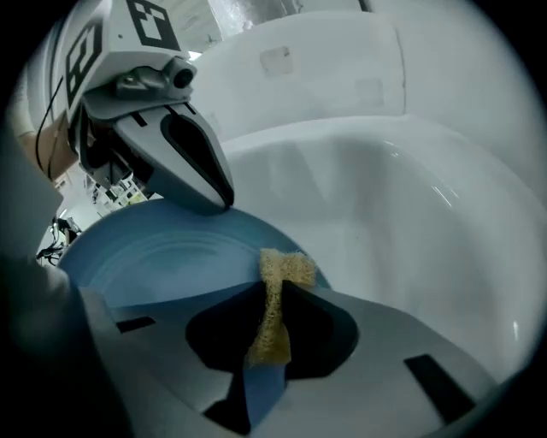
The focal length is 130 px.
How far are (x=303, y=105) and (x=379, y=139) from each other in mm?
188

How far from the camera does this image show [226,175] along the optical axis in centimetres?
11.3

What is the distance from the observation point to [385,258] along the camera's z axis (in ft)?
0.346

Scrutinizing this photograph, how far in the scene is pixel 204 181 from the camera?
3.52 inches

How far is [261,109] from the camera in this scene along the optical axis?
22.9cm

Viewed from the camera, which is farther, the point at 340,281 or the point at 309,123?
the point at 309,123

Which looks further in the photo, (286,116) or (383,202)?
(286,116)

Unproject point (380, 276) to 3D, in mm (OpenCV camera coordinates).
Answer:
(110, 60, 105)

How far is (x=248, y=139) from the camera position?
0.195 meters

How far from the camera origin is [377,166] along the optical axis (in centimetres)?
11.4

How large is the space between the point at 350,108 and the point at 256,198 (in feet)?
0.873

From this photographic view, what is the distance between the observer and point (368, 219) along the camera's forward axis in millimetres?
142

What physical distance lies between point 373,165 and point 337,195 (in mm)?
58

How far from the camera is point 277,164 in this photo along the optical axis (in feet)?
0.548

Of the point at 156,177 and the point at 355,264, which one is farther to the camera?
the point at 355,264

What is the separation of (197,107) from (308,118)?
271mm

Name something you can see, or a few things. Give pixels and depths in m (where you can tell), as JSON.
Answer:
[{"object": "blue plate", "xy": [162, 256]}, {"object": "sponge", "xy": [287, 267], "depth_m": 0.123}]

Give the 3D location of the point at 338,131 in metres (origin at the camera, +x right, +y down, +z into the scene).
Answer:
(0.081, -0.110, 0.134)
